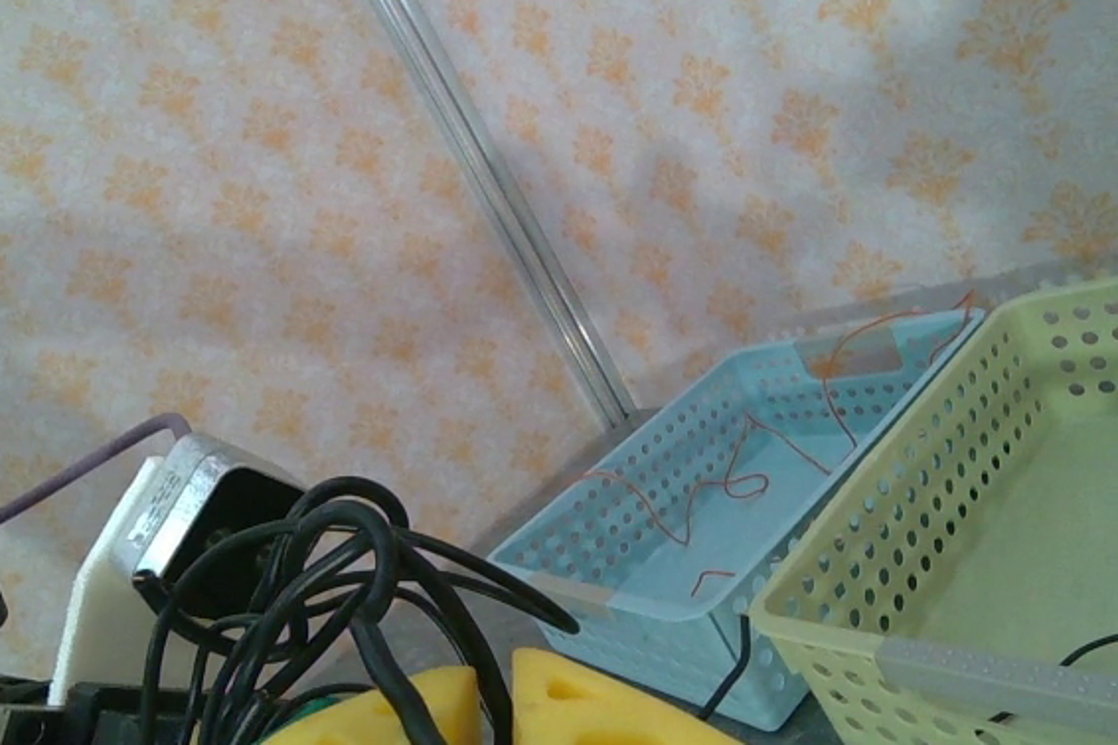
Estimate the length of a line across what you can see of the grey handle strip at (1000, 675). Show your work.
Actual size ~ 1.8 cm
Opposite edges: (994, 712), (1004, 656)
Size in the image = sqrt((1004 - 994)**2 + (712 - 656)**2) = 57 px
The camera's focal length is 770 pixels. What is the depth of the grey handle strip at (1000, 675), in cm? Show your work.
Depth = focal length * actual size / size in the image = 770 * 1.8 / 57 = 24.3 cm
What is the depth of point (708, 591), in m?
0.49
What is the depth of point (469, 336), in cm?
84.6
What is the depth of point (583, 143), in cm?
74.6
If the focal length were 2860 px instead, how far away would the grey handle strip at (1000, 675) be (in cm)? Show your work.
Depth = focal length * actual size / size in the image = 2860 * 1.8 / 57 = 90.3 cm
